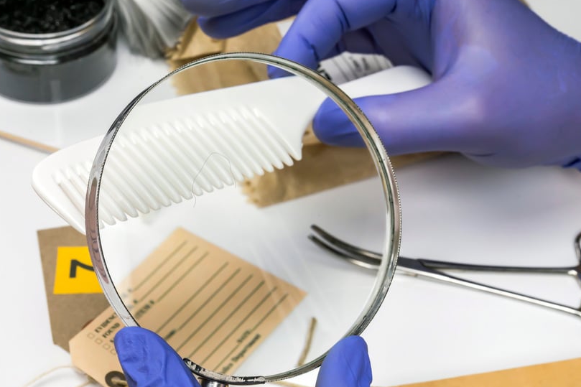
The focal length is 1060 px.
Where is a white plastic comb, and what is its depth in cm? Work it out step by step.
Position in the image: (195, 143)
Opposite edges: (40, 195), (422, 72)
Apparent size = √((422 − 40)² + (195 − 72)²) = 401 px
True size ≈ 14.2 cm
Depth = focal length × true size ÷ apparent size = 1060 × 14.2 ÷ 401 = 37.5 cm
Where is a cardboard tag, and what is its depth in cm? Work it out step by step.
Position in the image: (189, 310)
Opposite edges: (69, 344), (286, 282)
Apparent size = √((286 − 69)² + (344 − 282)²) = 226 px
True size ≈ 8.5 cm
Depth = focal length × true size ÷ apparent size = 1060 × 8.5 ÷ 226 = 39.9 cm
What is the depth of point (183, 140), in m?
0.367
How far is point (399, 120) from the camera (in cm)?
43.7
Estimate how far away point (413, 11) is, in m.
0.483
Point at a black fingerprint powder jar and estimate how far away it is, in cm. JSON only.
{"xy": [44, 37], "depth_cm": 48.1}
